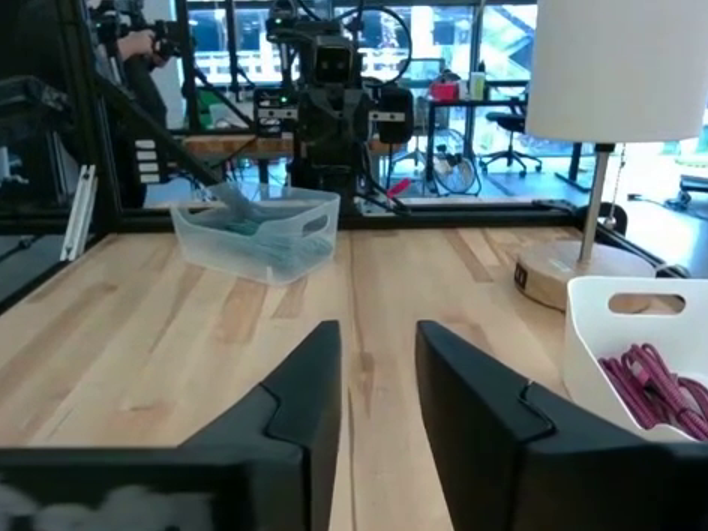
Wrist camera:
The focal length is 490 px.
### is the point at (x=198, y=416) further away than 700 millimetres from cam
No

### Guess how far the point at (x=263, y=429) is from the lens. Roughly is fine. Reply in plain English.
Roughly 62 millimetres from the viewpoint.

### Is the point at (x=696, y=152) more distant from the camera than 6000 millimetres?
No

